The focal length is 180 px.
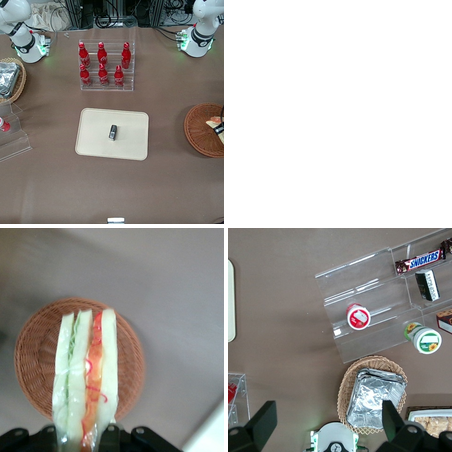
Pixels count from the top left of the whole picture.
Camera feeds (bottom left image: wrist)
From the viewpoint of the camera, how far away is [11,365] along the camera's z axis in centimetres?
46.5

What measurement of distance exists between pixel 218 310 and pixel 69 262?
348 mm

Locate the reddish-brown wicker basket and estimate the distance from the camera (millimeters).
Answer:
(35, 363), 431 millimeters

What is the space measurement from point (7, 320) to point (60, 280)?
17.0 cm

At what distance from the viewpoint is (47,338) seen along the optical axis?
0.428 m

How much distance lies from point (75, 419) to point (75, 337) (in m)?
0.057

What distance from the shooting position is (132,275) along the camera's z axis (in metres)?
0.403

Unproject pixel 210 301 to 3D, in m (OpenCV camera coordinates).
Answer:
(0.212, -0.082, 0.390)

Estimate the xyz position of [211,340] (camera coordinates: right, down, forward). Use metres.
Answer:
(0.218, 0.001, 0.399)

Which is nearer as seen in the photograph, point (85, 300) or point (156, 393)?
point (85, 300)

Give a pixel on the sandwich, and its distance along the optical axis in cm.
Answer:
[85,377], 11.8 cm

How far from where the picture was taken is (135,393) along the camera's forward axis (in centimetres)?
37.8

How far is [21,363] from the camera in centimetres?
40.8

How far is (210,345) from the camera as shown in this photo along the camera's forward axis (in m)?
0.400

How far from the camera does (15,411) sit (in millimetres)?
480

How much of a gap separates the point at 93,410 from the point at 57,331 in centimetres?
33.9

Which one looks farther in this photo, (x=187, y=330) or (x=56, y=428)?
(x=187, y=330)

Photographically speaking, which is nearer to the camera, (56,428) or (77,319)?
(56,428)

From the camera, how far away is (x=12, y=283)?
0.439 meters
